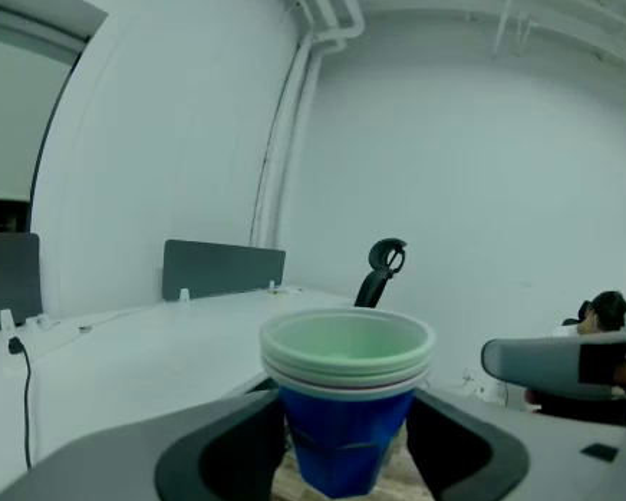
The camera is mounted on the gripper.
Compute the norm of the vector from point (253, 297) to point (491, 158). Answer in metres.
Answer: 1.78 m.
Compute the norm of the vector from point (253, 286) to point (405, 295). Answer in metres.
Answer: 0.98 m.
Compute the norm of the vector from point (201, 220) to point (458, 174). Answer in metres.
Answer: 1.58 m.
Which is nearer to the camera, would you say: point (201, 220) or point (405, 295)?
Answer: Point (201, 220).
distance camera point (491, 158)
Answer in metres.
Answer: 1.18 m.
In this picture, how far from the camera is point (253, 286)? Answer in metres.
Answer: 1.25 m.
